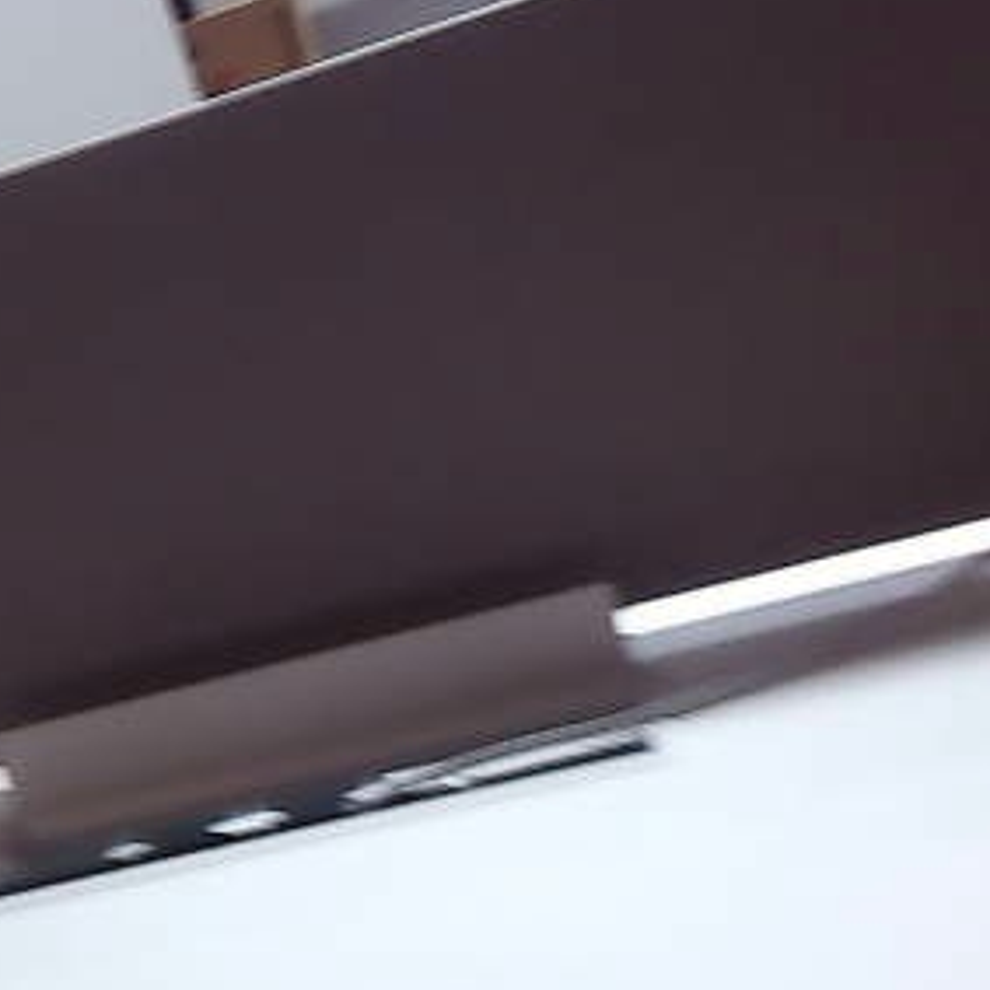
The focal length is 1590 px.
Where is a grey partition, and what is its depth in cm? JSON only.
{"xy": [215, 435], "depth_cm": 84.6}
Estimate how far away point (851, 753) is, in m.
0.72
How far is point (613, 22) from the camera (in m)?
0.74
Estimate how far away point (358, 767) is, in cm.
86.3
